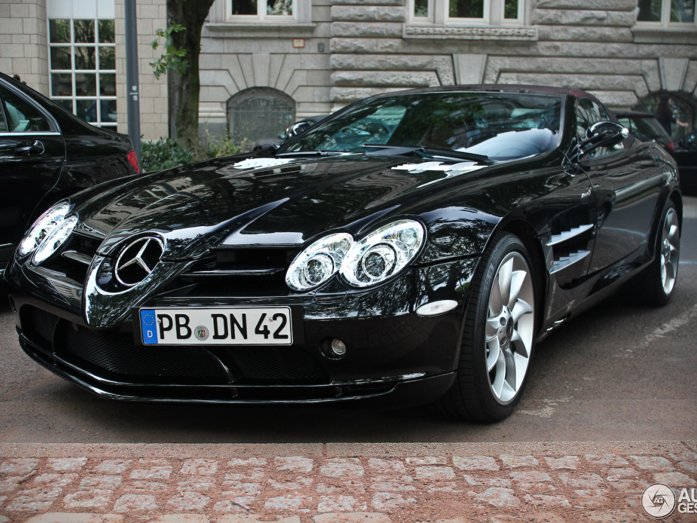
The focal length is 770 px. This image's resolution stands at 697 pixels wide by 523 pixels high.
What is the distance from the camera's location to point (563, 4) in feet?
53.5

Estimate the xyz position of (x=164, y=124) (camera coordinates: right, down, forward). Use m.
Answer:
(-3.85, -2.88, 16.11)

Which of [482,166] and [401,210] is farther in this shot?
[482,166]

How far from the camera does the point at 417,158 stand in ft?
11.8

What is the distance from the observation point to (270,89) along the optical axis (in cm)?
1662

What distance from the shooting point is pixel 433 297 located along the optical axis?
255cm

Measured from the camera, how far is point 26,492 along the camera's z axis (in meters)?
2.27

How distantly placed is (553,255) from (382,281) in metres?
1.10

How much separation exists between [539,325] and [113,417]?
5.91ft

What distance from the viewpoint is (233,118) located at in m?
16.7

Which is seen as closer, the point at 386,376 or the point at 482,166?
the point at 386,376

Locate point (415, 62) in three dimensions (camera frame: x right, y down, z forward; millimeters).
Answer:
(1407, -4196, 16269)

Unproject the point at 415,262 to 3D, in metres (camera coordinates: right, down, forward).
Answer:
(0.22, 0.00, 2.57)

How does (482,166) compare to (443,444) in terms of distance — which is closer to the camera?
(443,444)

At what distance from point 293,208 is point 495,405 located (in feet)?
3.47

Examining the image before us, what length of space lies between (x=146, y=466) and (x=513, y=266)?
154 cm

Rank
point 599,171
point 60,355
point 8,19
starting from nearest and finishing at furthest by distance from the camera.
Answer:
point 60,355
point 599,171
point 8,19

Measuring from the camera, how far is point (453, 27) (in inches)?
646

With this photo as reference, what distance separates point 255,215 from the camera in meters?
2.83

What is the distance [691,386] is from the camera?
3512 millimetres

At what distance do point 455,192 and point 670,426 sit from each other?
1.23m

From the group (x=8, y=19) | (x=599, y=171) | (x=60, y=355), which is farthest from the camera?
(x=8, y=19)

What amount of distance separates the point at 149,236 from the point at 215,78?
14.3 meters
